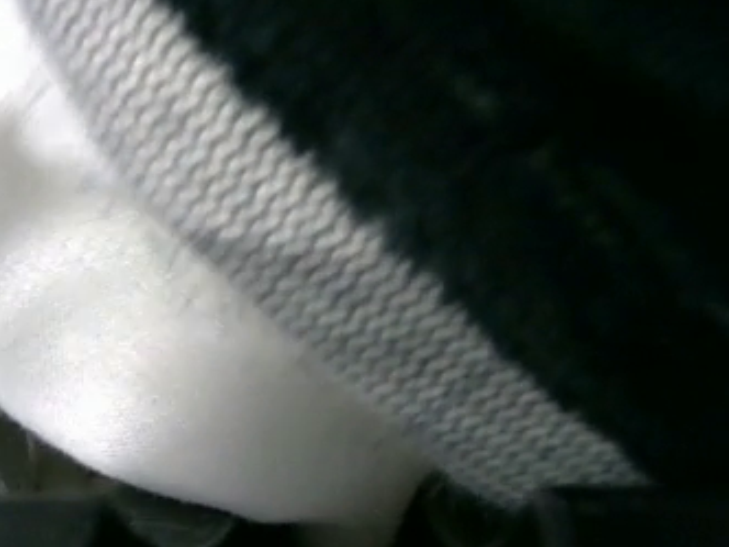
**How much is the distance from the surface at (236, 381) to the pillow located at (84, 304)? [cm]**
About 1.4 cm.

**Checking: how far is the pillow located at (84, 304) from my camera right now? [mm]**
It's about 70 mm away.

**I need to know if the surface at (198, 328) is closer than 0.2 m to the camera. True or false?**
true

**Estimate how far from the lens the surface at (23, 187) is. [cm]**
Somewhere near 7.1 cm.

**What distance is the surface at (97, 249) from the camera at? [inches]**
2.8 in or so.

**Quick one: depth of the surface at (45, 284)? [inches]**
Depth: 2.8 in.

